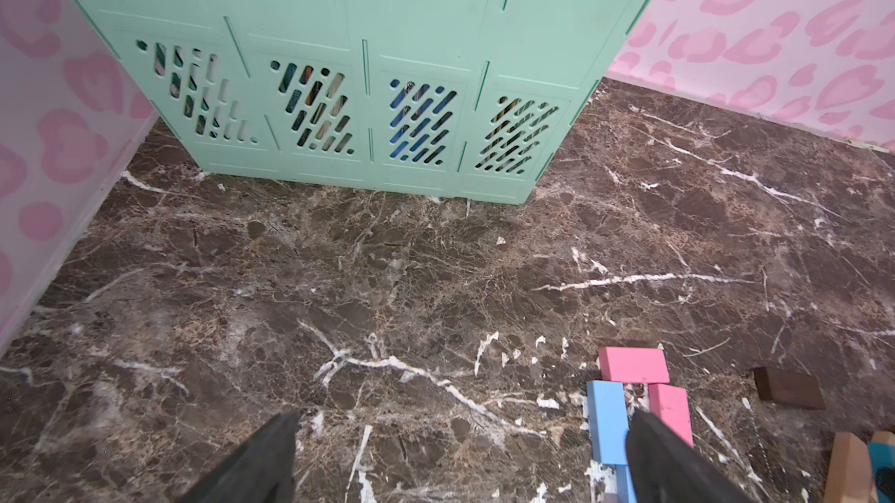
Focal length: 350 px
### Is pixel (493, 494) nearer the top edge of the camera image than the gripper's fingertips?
No.

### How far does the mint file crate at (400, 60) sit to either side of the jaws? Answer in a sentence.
To line the gripper up with the mint file crate at (400, 60), it needs to move 4.2 cm left.

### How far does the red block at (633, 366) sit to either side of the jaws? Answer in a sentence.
To line the gripper up with the red block at (633, 366), it needs to move 15.8 cm right.

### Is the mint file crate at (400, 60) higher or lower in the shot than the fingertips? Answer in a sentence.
The mint file crate at (400, 60) is higher in the shot.

